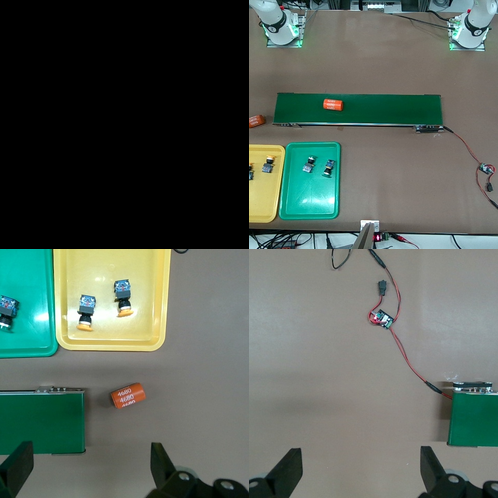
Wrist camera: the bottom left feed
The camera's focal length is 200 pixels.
From the jaws, how far left or right is the belt at [12, 423]?
(a) 0.206 m to the left
(b) 0.206 m to the right
a
How far is the belt at [12, 423] in front of your fingers, counting only the gripper's forward direction?
(a) 0.110 m
(b) 0.179 m
(c) 0.293 m
c
